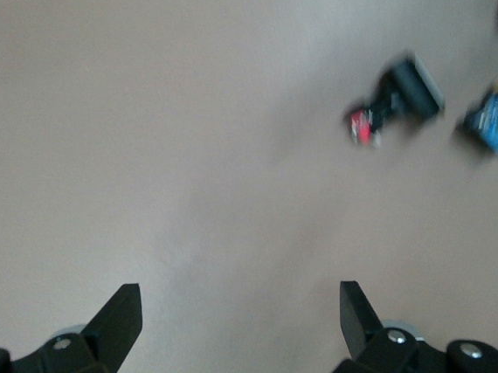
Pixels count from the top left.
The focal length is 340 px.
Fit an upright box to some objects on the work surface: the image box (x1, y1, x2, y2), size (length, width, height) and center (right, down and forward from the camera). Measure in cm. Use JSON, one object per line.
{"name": "black and red toy", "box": [349, 55, 444, 146], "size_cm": [6.4, 4.5, 3.4], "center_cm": [10.2, -6.0, 24.2]}

